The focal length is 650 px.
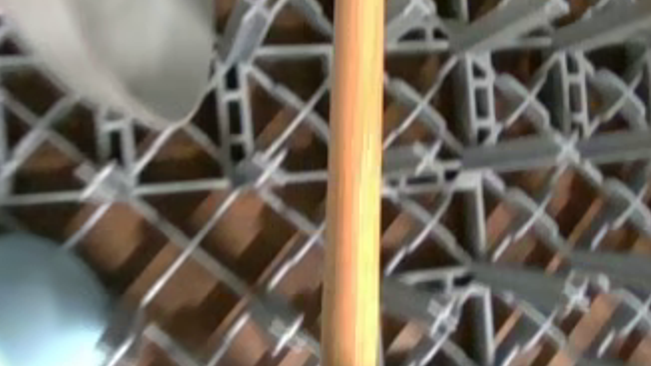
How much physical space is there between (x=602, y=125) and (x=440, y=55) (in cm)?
9.2

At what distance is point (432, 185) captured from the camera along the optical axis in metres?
0.30

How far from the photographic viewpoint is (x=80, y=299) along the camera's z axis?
0.778ft

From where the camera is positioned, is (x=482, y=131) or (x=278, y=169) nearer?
(x=278, y=169)

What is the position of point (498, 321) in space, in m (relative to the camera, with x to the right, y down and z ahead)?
(0.083, 0.066, 0.308)

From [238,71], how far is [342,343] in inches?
8.18

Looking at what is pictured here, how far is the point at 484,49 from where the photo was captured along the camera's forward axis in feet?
0.94

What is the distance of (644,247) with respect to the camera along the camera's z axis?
33.1 cm

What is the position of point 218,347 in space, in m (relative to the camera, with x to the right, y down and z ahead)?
(-0.046, 0.071, 0.280)

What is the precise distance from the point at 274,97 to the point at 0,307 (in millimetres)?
141

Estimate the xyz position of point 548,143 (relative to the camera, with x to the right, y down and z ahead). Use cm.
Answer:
(9.0, -1.6, 26.2)

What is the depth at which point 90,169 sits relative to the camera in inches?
10.42

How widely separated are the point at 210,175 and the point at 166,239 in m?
0.03

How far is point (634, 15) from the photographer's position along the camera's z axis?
0.849 feet

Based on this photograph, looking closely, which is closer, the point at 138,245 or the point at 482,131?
the point at 138,245

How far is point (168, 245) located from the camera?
0.28 meters

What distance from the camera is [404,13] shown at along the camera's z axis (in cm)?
22.2

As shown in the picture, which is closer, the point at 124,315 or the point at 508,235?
the point at 124,315

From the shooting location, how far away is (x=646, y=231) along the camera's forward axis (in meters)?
0.33

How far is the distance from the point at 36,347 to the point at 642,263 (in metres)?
0.23

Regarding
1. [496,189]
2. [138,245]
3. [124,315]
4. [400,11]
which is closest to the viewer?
[400,11]

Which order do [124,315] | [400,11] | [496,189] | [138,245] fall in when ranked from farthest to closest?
[496,189] → [138,245] → [124,315] → [400,11]

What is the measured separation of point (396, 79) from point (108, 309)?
160mm
